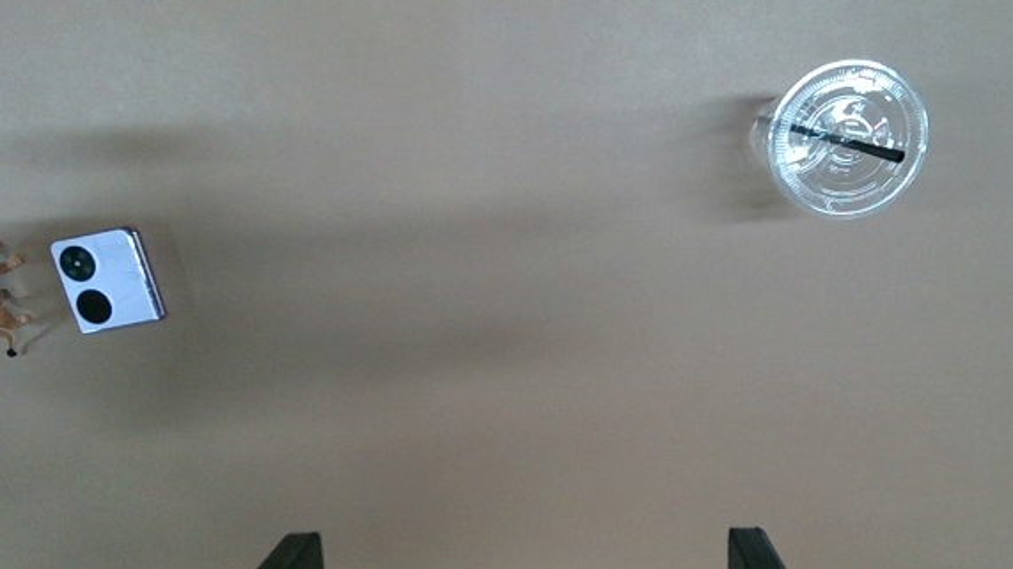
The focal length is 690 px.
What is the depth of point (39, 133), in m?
0.58
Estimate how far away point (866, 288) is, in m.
0.58
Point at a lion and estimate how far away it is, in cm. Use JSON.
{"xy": [16, 307], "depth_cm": 62.5}
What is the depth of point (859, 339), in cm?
59.4
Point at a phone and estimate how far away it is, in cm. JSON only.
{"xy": [109, 280], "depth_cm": 59.6}
